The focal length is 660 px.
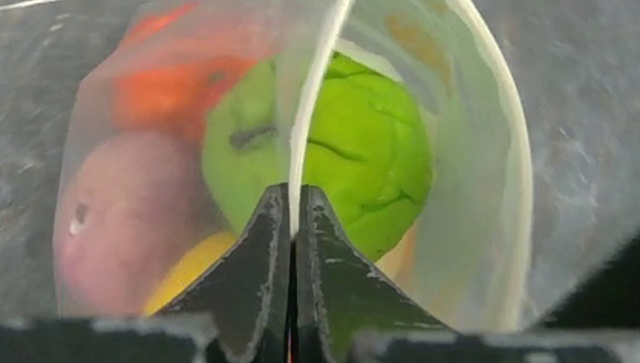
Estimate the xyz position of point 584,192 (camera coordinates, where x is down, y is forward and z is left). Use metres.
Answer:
(0.006, 0.432, -0.170)

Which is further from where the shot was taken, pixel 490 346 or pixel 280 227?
pixel 280 227

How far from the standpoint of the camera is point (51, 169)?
343 mm

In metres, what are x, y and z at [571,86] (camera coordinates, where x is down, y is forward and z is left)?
(-0.064, 0.444, -0.169)

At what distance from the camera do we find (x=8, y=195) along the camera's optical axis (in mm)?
336

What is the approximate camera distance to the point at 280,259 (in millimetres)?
104

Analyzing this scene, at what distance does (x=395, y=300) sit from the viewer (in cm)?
8.6

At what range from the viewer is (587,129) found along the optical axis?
17.38 inches

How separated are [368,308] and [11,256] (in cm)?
29.7

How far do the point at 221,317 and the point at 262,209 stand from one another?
0.047m

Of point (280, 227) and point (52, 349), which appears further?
point (280, 227)

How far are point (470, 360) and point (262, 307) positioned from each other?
0.171 ft

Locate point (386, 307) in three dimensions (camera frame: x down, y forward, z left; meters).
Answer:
(0.015, 0.084, -0.008)

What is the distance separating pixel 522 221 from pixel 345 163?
0.051 m

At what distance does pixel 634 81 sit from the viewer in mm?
460

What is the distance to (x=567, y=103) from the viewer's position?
1.445 feet

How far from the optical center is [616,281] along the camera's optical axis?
131 millimetres

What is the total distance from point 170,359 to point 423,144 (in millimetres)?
173

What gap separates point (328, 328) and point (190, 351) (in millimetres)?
41

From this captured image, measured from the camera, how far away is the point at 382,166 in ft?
0.639
